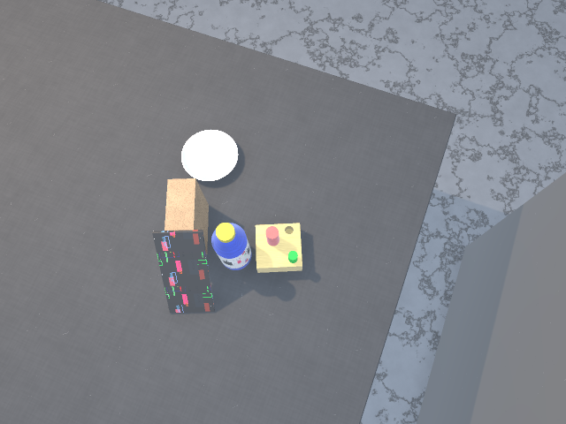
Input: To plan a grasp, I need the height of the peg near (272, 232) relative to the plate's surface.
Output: about 0.048 m
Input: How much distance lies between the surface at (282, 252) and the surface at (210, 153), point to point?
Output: about 0.262 m
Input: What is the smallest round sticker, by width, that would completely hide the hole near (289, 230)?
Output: about 0.016 m
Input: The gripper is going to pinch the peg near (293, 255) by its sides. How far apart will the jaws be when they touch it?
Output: about 0.017 m
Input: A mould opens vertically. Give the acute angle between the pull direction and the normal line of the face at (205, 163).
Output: about 0 deg
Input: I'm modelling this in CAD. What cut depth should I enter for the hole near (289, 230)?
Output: about 0.016 m
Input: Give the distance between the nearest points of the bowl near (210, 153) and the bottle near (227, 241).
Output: about 0.121 m
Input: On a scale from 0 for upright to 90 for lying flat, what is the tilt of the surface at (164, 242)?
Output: about 38 deg
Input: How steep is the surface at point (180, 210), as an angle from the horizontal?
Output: about 0 deg
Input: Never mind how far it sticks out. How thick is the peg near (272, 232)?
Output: about 0.023 m
